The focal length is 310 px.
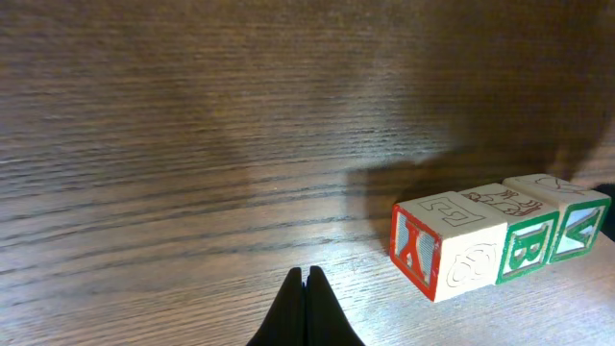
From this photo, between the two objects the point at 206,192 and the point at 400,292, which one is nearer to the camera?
the point at 206,192

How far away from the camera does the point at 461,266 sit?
11.6 centimetres

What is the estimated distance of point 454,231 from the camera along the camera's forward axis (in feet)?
0.372

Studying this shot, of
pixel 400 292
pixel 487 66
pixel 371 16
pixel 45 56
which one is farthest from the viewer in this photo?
pixel 400 292

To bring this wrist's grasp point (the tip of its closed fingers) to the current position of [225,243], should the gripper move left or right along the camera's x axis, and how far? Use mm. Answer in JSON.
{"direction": "left", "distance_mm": 30}

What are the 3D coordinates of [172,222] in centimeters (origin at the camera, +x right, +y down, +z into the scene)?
(-4.6, 1.6, 10.5)

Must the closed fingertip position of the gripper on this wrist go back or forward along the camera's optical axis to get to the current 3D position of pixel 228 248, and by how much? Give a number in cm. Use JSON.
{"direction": "forward", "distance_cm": 2.0}

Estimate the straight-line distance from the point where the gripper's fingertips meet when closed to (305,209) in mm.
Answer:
33

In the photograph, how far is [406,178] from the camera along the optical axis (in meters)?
0.133

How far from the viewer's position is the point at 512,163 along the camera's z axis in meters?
0.153

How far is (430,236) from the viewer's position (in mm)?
115

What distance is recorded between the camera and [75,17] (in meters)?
0.079

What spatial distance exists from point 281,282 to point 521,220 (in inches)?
3.86

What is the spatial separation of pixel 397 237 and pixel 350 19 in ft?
0.291

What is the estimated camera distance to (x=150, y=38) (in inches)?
3.37

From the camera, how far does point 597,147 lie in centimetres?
17.3

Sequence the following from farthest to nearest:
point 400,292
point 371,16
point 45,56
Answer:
point 400,292, point 371,16, point 45,56

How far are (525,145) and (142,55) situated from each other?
0.167 meters

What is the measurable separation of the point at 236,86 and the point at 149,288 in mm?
77

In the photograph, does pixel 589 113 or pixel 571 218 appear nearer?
pixel 571 218

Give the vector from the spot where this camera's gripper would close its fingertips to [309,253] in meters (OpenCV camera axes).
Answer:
(0.001, -0.001, 0.034)

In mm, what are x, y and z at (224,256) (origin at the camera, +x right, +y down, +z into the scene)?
(-31, 31, 116)

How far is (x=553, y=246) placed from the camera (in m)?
0.133

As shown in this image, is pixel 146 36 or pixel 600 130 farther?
pixel 600 130

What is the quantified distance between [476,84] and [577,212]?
70 millimetres

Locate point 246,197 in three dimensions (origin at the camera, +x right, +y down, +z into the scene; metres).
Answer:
(-0.022, 0.008, 0.111)
